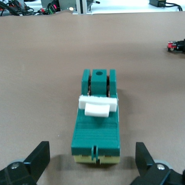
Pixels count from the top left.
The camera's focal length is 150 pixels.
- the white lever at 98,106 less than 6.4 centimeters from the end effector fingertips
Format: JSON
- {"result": true}
